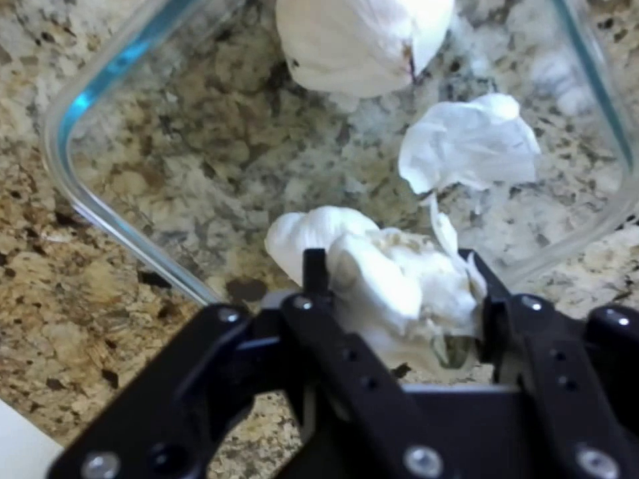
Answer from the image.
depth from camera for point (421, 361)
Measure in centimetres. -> about 14.8 centimetres
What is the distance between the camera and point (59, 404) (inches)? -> about 12.2 inches
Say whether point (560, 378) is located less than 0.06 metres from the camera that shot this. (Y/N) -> N
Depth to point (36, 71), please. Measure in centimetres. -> about 19.9 centimetres
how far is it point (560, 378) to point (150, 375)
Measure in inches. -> about 3.1 inches
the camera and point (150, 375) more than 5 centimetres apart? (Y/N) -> Y
